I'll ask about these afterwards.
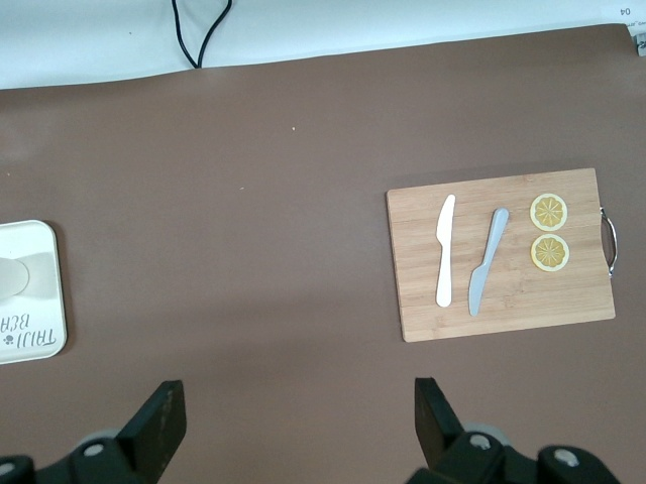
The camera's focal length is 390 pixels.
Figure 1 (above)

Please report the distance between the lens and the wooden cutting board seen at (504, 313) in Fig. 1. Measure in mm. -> 603 mm
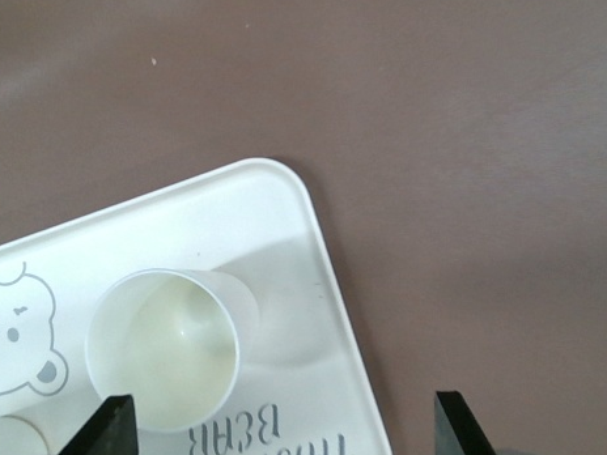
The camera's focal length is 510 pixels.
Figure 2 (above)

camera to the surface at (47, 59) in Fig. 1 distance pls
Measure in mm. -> 644 mm
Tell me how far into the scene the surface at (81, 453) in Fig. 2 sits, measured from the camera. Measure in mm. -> 119 mm
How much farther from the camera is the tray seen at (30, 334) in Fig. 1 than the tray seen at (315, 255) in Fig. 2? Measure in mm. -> 308 mm
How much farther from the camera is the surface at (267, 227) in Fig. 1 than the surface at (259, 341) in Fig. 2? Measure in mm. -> 308 mm
